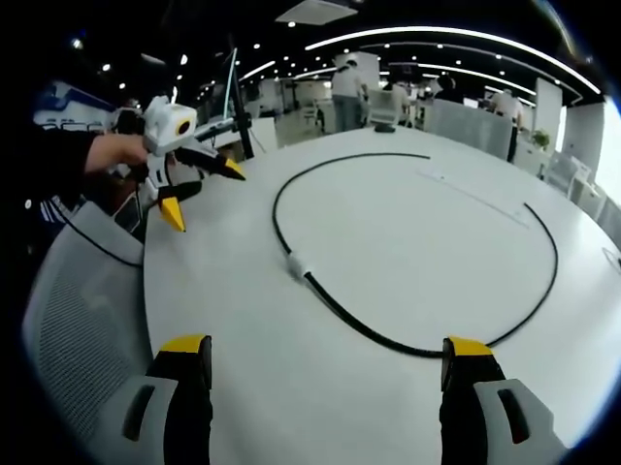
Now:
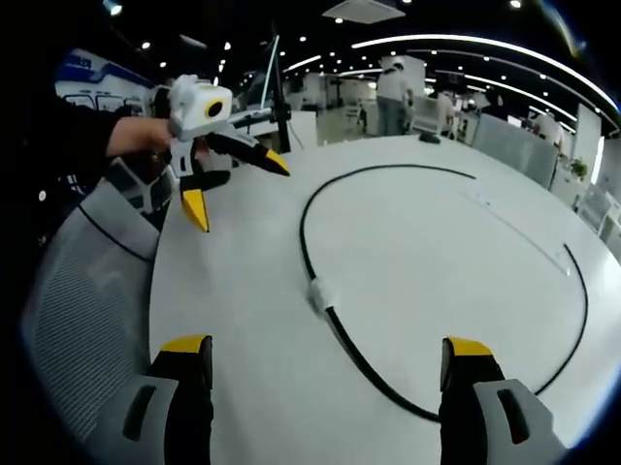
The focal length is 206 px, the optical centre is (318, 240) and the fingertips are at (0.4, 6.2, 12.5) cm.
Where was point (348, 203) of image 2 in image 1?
[314, 192]
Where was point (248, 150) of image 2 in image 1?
[211, 161]
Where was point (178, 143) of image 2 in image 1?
[153, 158]
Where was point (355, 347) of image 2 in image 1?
[337, 303]
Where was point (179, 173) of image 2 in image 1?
[157, 184]
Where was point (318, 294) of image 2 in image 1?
[295, 263]
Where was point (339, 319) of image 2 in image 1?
[317, 282]
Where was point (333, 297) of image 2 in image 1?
[308, 264]
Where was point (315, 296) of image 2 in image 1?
[294, 266]
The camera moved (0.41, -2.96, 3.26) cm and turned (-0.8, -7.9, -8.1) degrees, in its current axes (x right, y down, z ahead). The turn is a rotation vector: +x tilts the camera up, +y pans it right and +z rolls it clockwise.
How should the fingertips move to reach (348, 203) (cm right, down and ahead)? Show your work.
In image 1: (314, 192)
Lens distortion: small
With the camera's turn undone = (314, 192) rotated by (0.8, 7.9, 8.1) degrees = (350, 190)
Parallax in y = 190 - 203 = -13 px
Pixels from centre = 190 - 240 = -50 px
Depth = (focal length · move down - pixels from centre · move ahead) / parallax = (206 · (-2.96) - (-50) · 3.26) / (-13) = (-609.76 - (-163)) / (-13) = -446.76 / (-13) = 34.4 cm
Right of the camera ≈ 5.2 cm
Down from the camera ≈ -6.2 cm
From the fingertips = (right, down, depth) - fingertips = (5.2, -6.2, 34.4) - (0.4, 6.2, 12.5) = (4.8, -12.4, 21.9) cm
Between the fingers? no
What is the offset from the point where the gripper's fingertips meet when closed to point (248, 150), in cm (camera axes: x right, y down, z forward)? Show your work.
In image 1: (211, 161)
Lens distortion: too large to triangulate
Depth ≈ 26.7 cm
Right of the camera ≈ -10.1 cm
Down from the camera ≈ -13.1 cm
From the fingertips = (right, down, depth) - fingertips = (-10.1, -13.1, 26.7) - (0.4, 6.2, 12.5) = (-10.5, -19.3, 14.2) cm
Between the fingers? no
